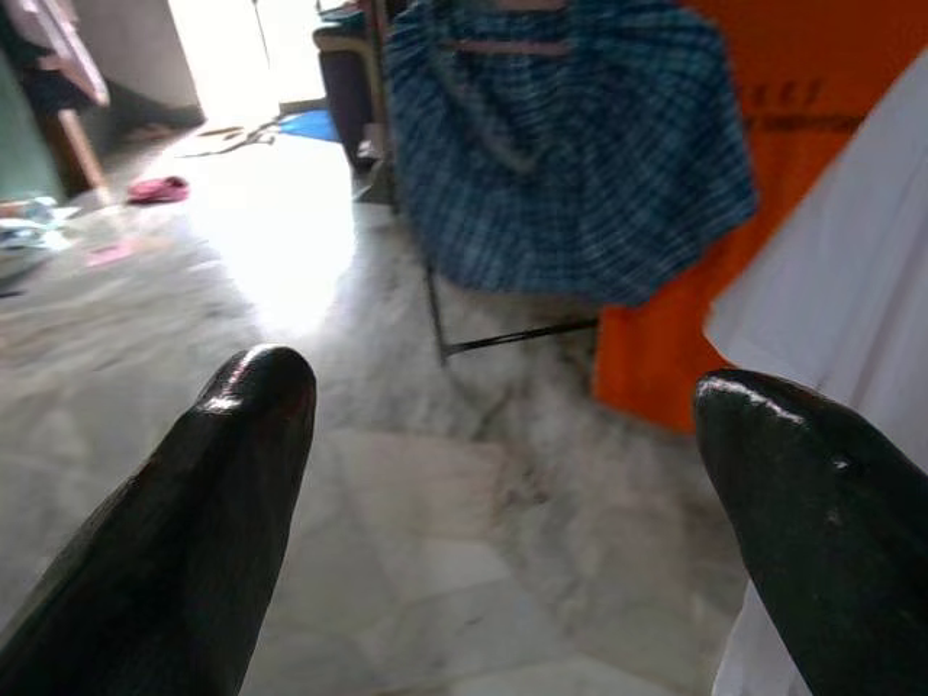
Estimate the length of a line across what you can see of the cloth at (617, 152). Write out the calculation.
Actual span ≈ 39.1 cm
Edges: (398, 152), (744, 152)
Apparent span = 744 − 398 = 346 px
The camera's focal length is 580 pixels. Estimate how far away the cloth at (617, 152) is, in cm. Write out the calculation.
Depth = focal length × actual span ÷ apparent span = 580 × 39.1 ÷ 346 = 65.5 cm
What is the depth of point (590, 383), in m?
1.15
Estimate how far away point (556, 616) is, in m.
0.80
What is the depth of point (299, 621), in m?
0.81
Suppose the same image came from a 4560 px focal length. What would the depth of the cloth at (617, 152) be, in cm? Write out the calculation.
Depth = focal length × actual span ÷ apparent span = 4560 × 39.1 ÷ 346 = 515.3 cm
